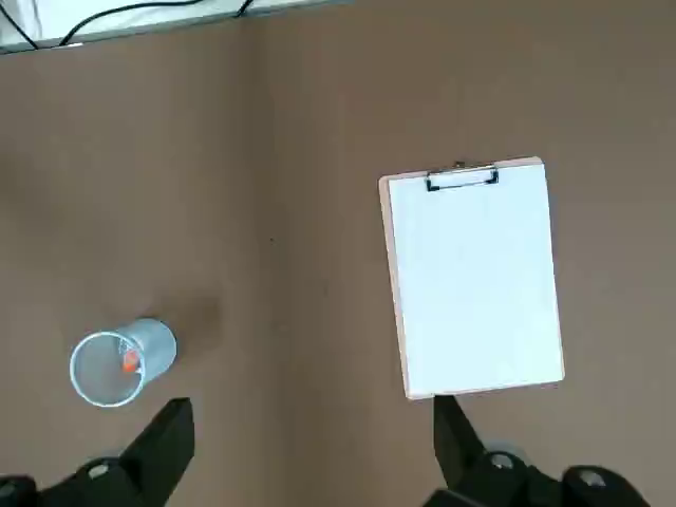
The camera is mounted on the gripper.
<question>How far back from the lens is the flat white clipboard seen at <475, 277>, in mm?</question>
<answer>Roughly 562 millimeters.</answer>
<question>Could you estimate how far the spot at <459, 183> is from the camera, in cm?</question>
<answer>Approximately 55.4 centimeters.</answer>
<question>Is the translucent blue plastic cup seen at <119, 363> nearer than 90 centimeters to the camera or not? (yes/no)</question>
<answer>yes</answer>
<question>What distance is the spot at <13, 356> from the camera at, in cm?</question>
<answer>The camera is 57.2 centimeters from the spot at <13, 356>.</answer>
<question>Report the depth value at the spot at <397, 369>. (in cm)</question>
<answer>It's about 56.8 centimeters away.</answer>
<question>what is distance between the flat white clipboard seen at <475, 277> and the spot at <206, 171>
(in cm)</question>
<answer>Around 39.8 centimeters.</answer>
